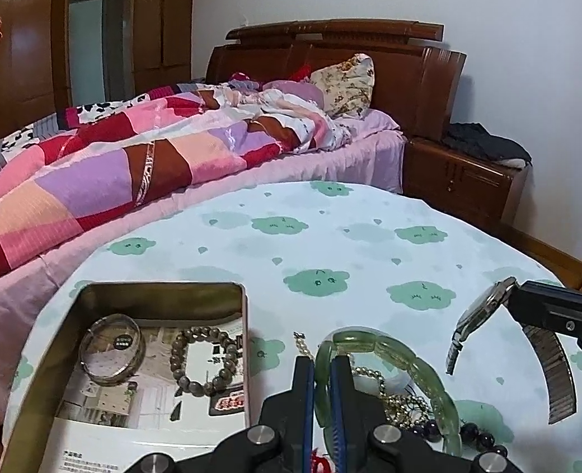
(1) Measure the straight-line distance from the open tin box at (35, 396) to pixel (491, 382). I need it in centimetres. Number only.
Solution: 34.2
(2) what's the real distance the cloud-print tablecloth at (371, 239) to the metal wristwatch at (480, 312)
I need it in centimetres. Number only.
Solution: 27.1
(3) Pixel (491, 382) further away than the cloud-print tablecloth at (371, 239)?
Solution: No.
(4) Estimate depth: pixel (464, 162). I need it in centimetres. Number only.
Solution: 132.6
